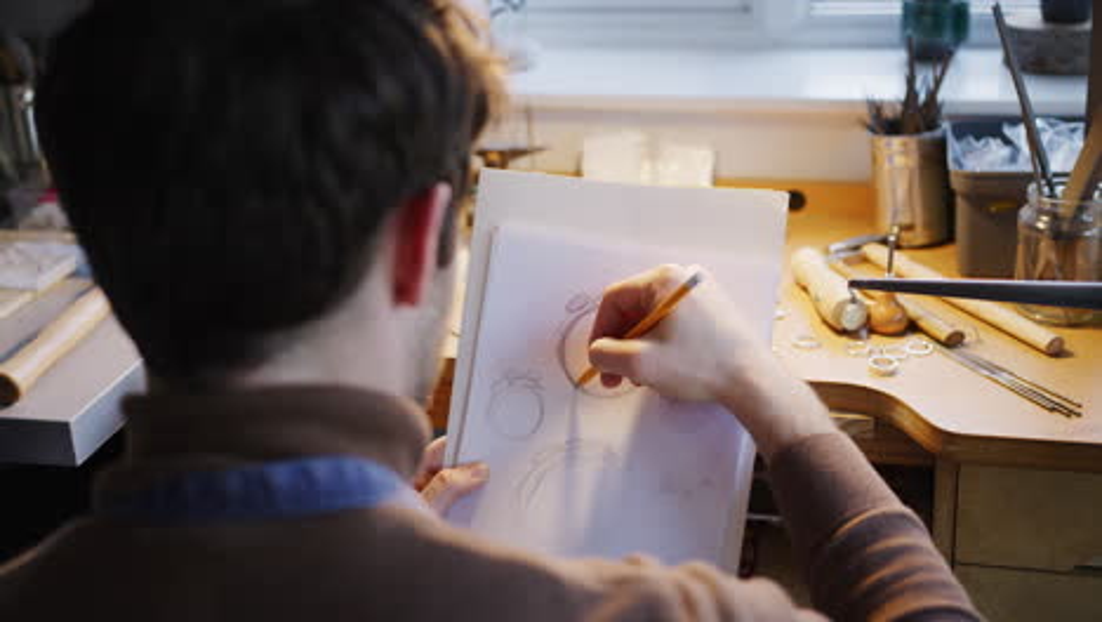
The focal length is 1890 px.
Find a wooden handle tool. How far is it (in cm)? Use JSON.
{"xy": [976, 305], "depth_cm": 178.4}
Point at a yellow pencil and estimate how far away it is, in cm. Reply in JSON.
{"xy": [653, 319], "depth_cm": 144.3}
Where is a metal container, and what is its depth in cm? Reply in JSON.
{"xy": [912, 187], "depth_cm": 193.4}
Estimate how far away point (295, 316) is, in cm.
112.9
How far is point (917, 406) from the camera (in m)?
1.609
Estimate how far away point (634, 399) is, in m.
1.499
